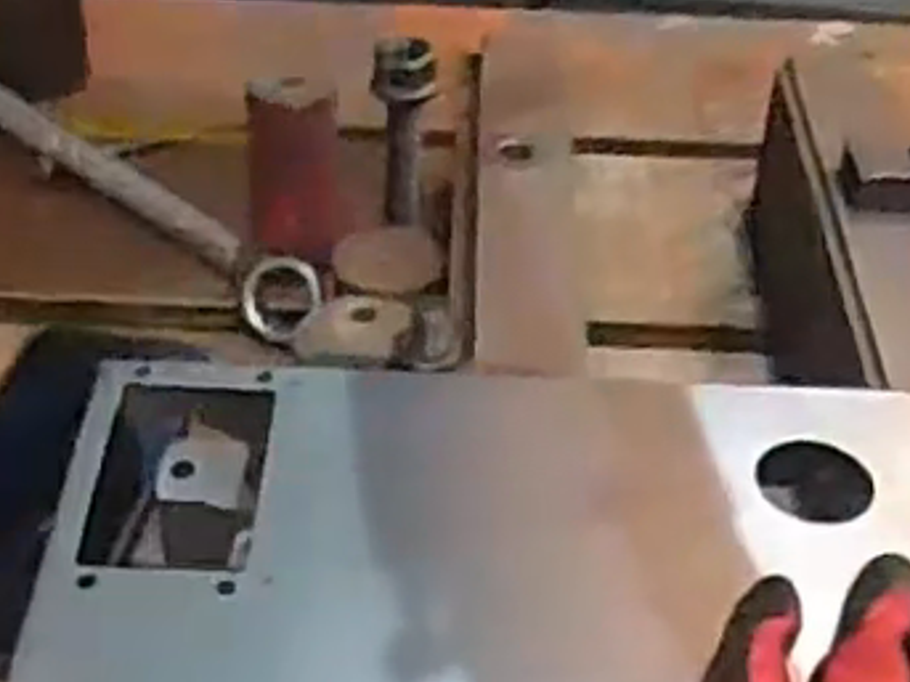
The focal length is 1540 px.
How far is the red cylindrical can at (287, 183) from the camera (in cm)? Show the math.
Endpoints: (299, 77), (303, 260)
Real size ≈ 7.9 cm
Apparent size = sqrt((303 - 299)^2 + (260 - 77)^2) = 183 px
Depth = focal length * real size / apparent size = 1540 * 7.9 / 183 = 66.5 cm
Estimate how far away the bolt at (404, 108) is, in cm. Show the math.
Endpoints: (403, 36), (403, 226)
Real size ≈ 7.6 cm
Apparent size = 226 - 36 = 190 px
Depth = focal length * real size / apparent size = 1540 * 7.6 / 190 = 61.6 cm
